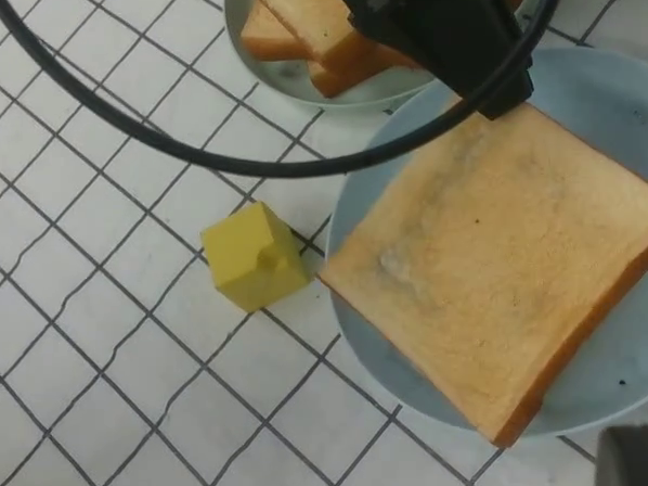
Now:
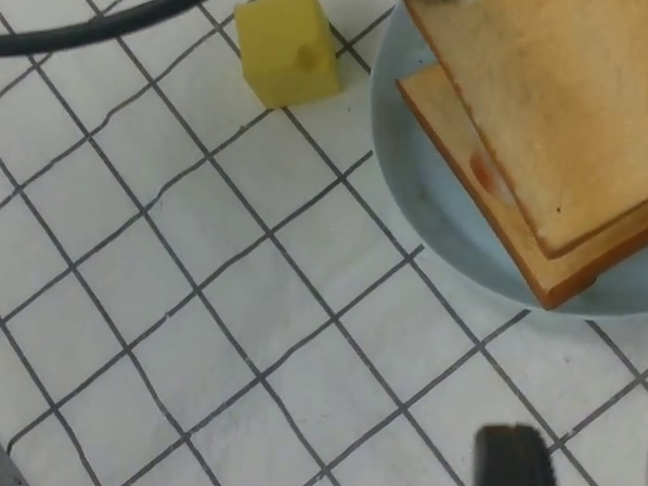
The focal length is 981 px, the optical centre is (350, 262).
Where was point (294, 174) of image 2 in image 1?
[279, 364]
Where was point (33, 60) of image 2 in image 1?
[48, 318]
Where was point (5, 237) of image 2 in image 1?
[40, 478]
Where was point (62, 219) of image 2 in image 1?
[86, 452]
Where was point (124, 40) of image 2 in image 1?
[121, 283]
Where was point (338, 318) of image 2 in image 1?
out of view
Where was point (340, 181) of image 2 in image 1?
[320, 361]
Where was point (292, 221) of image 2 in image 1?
[283, 407]
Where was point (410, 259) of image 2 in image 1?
[393, 418]
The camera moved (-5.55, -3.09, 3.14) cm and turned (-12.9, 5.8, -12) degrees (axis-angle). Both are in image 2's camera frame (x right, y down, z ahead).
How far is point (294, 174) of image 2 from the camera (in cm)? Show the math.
Match in image 1: (279, 364)
Lens distortion: small
Corrected for the turn = (279, 364) rotated by (12.9, -5.8, 12) degrees = (181, 116)
Parallax in x = 181 - 294 = -113 px
Pixels from centre = 181 - 350 = -169 px
Depth = (focal length · move right - pixels from centre · move ahead) / parallax = (981 · (-5.55) - (-169) · 3.14) / (-113) = (-5444.55 - (-530.66)) / (-113) = -4913.89 / (-113) = 43.5 cm
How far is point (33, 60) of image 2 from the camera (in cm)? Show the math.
Match in image 1: (48, 318)
Lens distortion: small
Corrected for the turn = (48, 318) rotated by (12.9, -5.8, 12) degrees = (-53, 15)
Parallax in x = -53 - 33 = -86 px
Pixels from centre = -53 - 350 = -403 px
Depth = (focal length · move right - pixels from centre · move ahead) / parallax = (981 · (-5.55) - (-403) · 3.14) / (-86) = (-5444.55 - (-1265.42)) / (-86) = -4179.13 / (-86) = 48.6 cm
